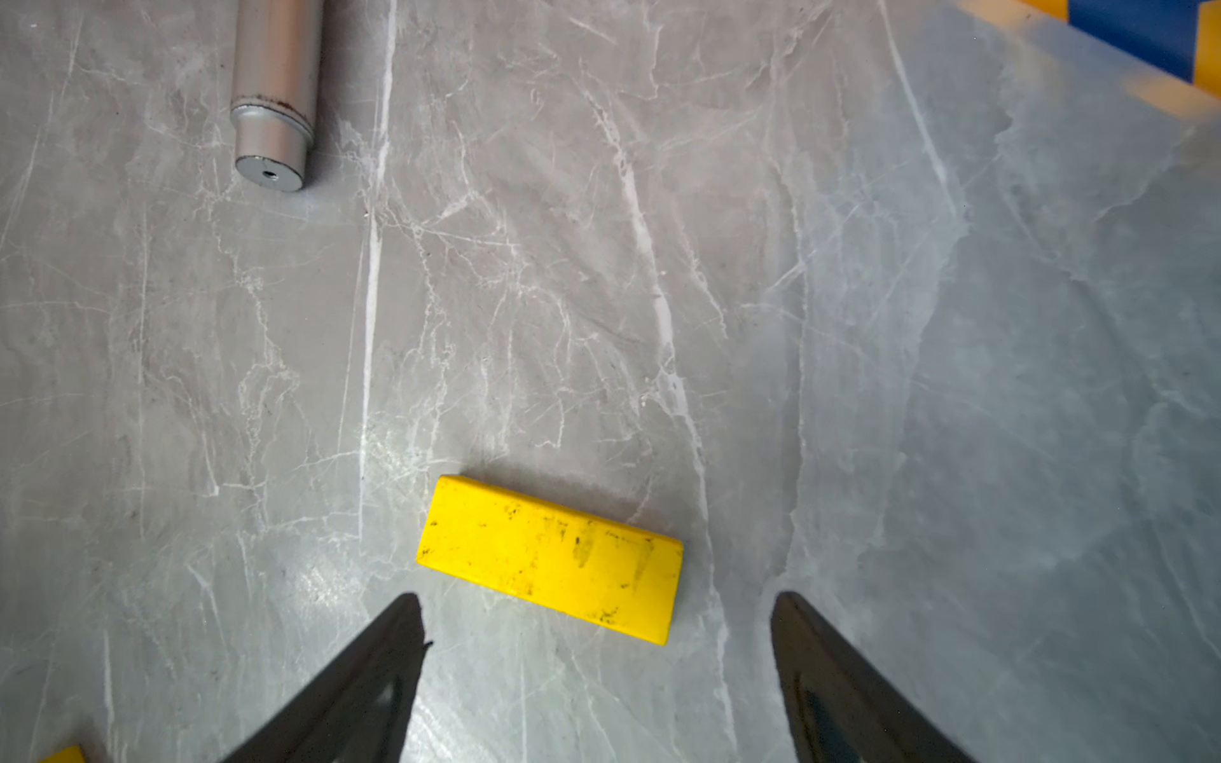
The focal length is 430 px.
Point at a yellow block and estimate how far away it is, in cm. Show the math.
Pixel: (549, 554)
Edges: (427, 521), (675, 594)
Apparent size = sqrt((675 - 427)**2 + (594 - 521)**2) = 259 px
Actual size ~ 8.9 cm
Depth = focal length * actual size / apparent size = 430 * 8.9 / 259 = 14.8 cm
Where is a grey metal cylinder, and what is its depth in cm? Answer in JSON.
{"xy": [273, 102], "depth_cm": 18.5}
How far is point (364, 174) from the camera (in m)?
0.204
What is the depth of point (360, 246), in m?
0.197
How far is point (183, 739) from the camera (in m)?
0.163
